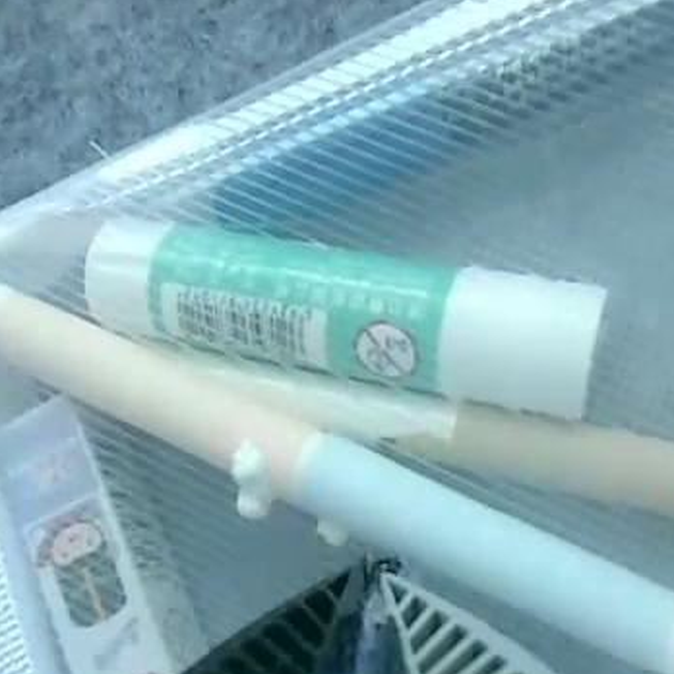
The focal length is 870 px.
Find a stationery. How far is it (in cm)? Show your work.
Location: (339, 337)
Edges: (83, 269), (591, 354)
Size in pixels = √((591 - 83)² + (354 - 269)²) = 515 px
Real size ≈ 9.6 cm
Depth = focal length · real size / size in pixels = 870 · 9.6 / 515 = 16.2 cm
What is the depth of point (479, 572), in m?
0.143
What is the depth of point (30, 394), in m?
0.169
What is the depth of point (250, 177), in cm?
16.3
